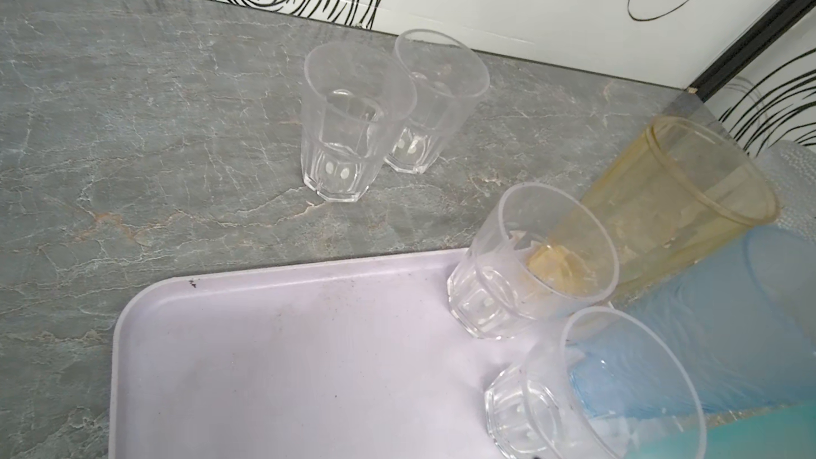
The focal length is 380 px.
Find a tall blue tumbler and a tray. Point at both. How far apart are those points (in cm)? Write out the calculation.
Tall blue tumbler: at (770, 324), depth ≈ 17.4 cm
Tray: at (300, 382), depth ≈ 24.2 cm
Difference in the image plane ≈ 23.2 cm
Depth difference = 24.2 - 17.4 = 6.8 cm
Distance = sqrt(difference in the image plane^2 + depth difference^2) = sqrt(23.2^2 + 6.8^2) = 24.2 cm
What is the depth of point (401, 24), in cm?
52.1
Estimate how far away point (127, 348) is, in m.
0.222
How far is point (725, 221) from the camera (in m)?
0.205
